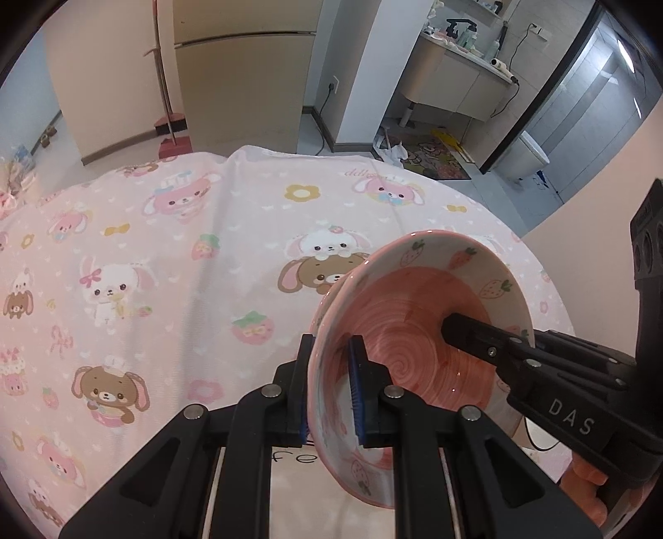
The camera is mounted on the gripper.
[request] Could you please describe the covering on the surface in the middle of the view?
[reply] It is a pale pink cloth printed with cartoon animals, strawberries and small hearts.
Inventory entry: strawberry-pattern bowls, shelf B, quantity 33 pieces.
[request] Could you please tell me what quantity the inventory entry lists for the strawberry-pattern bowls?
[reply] The entry lists 33 pieces.
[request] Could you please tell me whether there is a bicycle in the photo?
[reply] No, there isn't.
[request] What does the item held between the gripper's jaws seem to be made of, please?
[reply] Glazed ceramic
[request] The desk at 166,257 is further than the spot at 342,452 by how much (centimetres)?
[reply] 11.0 cm.
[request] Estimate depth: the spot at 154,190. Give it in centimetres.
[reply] 21.5 cm.
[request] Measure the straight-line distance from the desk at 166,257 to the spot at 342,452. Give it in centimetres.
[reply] 20.4 cm.
